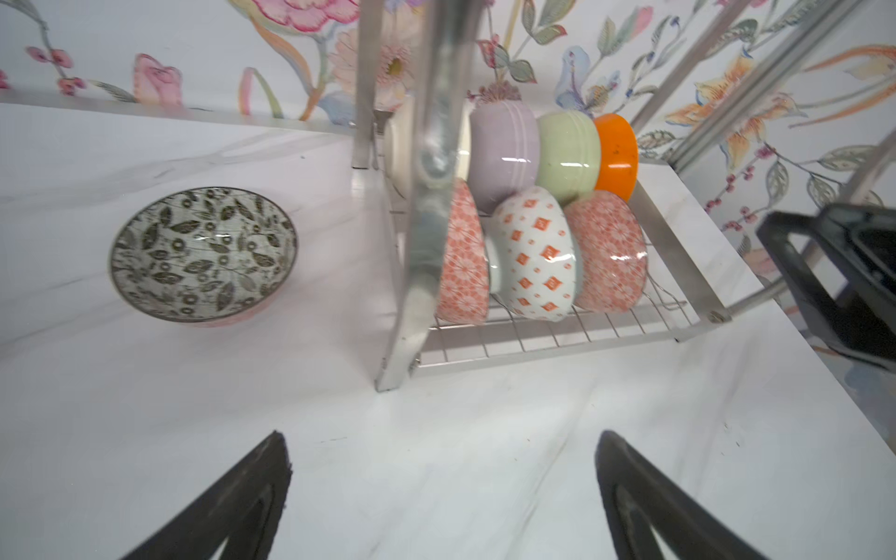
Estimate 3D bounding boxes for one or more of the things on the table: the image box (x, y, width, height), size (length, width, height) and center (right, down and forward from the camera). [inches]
- leaf patterned bowl: [109, 187, 189, 138], [4.6, 3.7, 2.1], [-7.6, -0.6, 10.4] in

